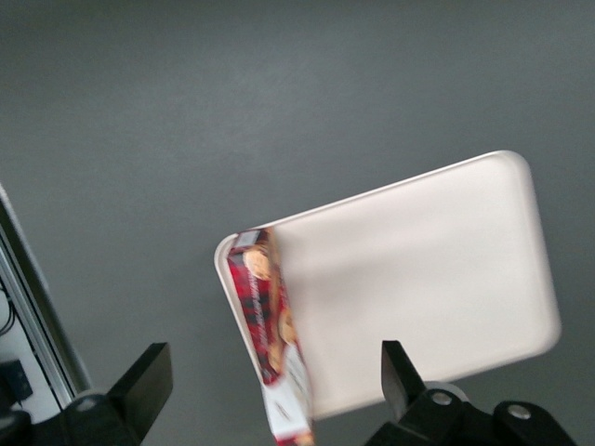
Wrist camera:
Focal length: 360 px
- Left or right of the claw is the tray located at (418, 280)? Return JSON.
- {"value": "right"}
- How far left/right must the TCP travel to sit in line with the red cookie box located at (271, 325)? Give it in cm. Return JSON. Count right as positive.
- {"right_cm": -1.2}
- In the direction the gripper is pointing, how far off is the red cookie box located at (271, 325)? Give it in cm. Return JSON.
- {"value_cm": 13.4}
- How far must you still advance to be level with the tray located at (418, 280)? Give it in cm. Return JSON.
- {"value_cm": 25.3}
